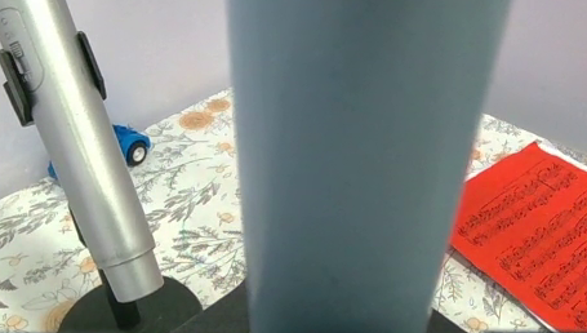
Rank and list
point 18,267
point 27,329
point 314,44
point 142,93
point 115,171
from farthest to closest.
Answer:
1. point 142,93
2. point 18,267
3. point 27,329
4. point 115,171
5. point 314,44

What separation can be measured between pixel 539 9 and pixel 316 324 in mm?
674

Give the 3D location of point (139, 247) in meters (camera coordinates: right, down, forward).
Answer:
(-0.077, 0.041, 0.284)

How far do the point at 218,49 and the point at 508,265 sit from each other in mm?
430

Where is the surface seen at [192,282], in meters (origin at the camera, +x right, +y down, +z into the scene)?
(-0.084, 0.098, 0.472)

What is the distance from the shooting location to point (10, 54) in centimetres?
26.4

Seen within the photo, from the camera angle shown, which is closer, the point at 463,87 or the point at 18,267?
the point at 463,87

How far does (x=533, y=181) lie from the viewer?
1.851 feet

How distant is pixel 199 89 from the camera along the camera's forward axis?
703 millimetres

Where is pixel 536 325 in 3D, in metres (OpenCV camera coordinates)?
(0.195, 0.128, 0.427)

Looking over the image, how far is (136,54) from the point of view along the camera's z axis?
61.6 centimetres

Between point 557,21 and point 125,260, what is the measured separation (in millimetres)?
565

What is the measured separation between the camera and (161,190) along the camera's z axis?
1.861 ft

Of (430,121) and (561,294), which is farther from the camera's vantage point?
(561,294)

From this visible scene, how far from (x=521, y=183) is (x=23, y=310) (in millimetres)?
475

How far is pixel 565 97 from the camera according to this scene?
657mm

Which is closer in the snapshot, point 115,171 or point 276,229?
point 276,229

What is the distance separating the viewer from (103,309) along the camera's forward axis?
16.80 inches

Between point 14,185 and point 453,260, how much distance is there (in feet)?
1.421

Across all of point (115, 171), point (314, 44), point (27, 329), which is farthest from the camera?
point (27, 329)

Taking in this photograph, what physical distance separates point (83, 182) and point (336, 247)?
24.3 centimetres

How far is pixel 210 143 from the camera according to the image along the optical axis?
2.072ft

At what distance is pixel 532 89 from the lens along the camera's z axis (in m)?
0.682
